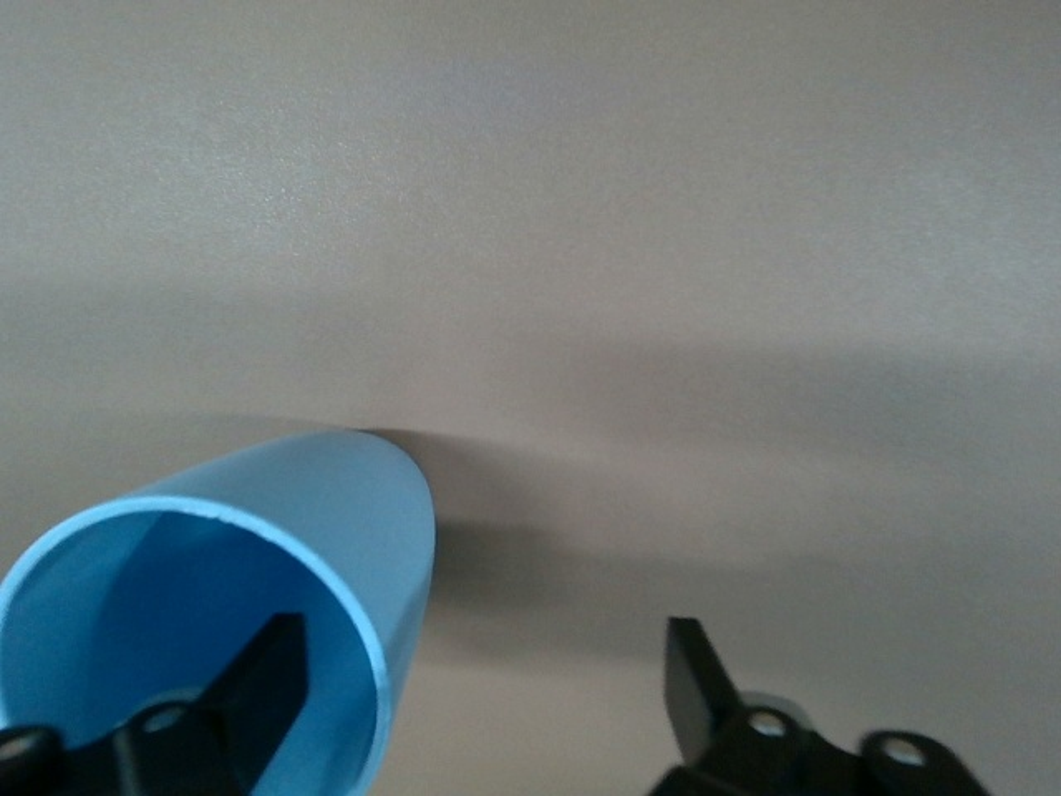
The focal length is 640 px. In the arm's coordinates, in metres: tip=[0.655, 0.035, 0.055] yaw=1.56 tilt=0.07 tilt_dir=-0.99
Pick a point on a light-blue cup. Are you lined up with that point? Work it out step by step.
Light-blue cup: at (130, 604)
Where the gripper would land: (511, 548)
Error right in the image ≈ -0.087 m
Error up in the image ≈ 0.013 m, ignoring height (the point only appears below the landing spot because of the viewpoint)
Image right, in the arm's axes = (cos(yaw), sin(yaw)) = (cos(1.56), sin(1.56)) = (0.011, 1.000)
Image up, in the arm's axes = (-sin(yaw), cos(yaw)) = (-1.000, 0.011)
Move = error right · image right + error up · image up = -0.087 · (0.011, 1.000) + 0.013 · (-1.000, 0.011) = (-0.014, -0.087) m
Target = tip + move = (0.655, 0.035) + (-0.014, -0.087) = (0.641, -0.052) m
Distance to move = √((-0.014)² + (-0.087)²) = 0.088 m
Lined up (within 0.02 m)? 0.088 ≥ 0.02, so no
